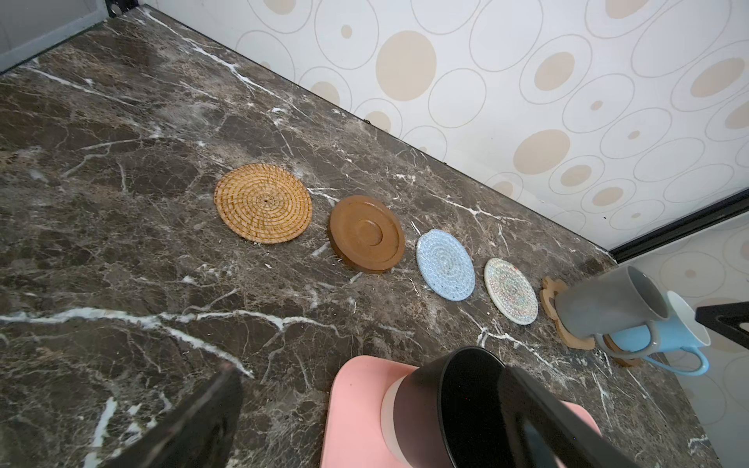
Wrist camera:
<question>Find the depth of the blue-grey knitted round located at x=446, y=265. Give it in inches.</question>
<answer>I'd estimate 15.3 inches.</answer>
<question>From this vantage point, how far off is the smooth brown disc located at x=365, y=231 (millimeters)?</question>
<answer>Looks like 352 millimeters.</answer>
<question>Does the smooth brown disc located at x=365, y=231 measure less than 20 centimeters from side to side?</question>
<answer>Yes</answer>
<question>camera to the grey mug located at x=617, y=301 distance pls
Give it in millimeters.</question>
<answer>The depth is 379 millimeters.</answer>
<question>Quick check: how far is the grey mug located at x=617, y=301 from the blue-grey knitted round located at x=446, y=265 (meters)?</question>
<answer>Close to 0.250 meters.</answer>
